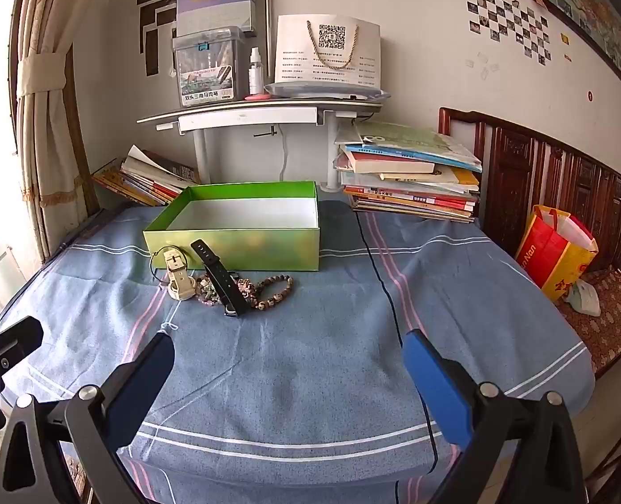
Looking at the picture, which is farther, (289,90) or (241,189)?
(241,189)

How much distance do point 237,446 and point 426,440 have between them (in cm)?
17.4

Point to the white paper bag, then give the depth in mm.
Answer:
(330, 51), 481 mm

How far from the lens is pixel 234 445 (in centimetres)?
19.2

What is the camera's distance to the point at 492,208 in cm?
77.7

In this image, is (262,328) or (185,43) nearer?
(262,328)

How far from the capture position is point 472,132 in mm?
693

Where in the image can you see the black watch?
[223, 278]

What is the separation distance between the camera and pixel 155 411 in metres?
0.208

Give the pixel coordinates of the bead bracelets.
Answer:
[267,293]

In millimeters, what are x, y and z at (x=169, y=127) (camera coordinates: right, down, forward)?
(-268, -244, 437)

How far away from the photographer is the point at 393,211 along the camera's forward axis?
0.571m

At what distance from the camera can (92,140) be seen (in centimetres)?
52.1

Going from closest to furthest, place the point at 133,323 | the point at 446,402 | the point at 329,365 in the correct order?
the point at 446,402 < the point at 329,365 < the point at 133,323

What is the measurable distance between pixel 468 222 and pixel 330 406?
0.516 meters

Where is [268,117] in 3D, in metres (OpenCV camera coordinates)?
(-0.067, -0.225, 0.416)

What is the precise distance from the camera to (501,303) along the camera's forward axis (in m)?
0.346

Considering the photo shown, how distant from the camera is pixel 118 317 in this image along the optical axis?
0.306m

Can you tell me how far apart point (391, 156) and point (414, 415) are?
454mm

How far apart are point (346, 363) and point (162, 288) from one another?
0.938 feet
